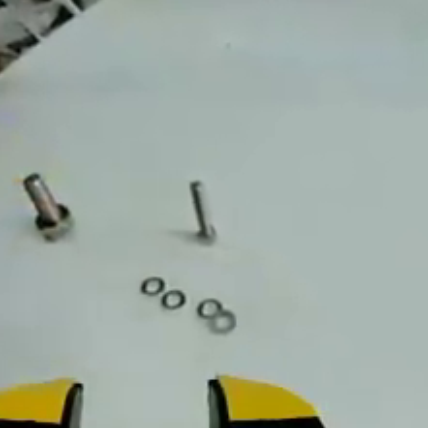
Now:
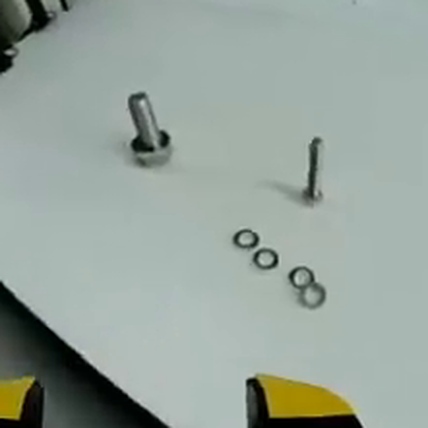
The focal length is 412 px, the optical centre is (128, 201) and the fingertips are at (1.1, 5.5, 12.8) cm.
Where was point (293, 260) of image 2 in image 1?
[199, 296]
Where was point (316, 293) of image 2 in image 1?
[226, 319]
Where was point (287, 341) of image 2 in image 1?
[207, 365]
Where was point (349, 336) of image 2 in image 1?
[266, 349]
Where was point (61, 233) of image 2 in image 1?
out of view
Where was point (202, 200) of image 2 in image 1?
[106, 260]
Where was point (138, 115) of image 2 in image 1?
[35, 194]
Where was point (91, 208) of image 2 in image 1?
[8, 287]
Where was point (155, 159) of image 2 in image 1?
[59, 232]
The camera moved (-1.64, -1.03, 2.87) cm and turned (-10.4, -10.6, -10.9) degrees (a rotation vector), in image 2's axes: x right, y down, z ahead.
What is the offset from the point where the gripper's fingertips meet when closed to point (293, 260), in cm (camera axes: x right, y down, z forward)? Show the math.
In image 1: (199, 296)
Lens distortion: too large to triangulate
Estimated depth ≈ 27.5 cm
Right of the camera ≈ 11.7 cm
Down from the camera ≈ 4.2 cm
Offset = (right, down, depth) - fingertips = (11.7, 4.2, 27.5) - (1.1, 5.5, 12.8) = (10.6, -1.3, 14.7) cm
If I closed now, would that point be between the fingertips? no
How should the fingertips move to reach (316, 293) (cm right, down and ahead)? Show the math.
In image 1: (226, 319)
Lens distortion: too large to triangulate
Estimated depth ≈ 25.3 cm
Right of the camera ≈ 12.7 cm
Down from the camera ≈ 6.2 cm
Offset = (right, down, depth) - fingertips = (12.7, 6.2, 25.3) - (1.1, 5.5, 12.8) = (11.6, 0.7, 12.5) cm
If I closed now, would that point be between the fingertips? no
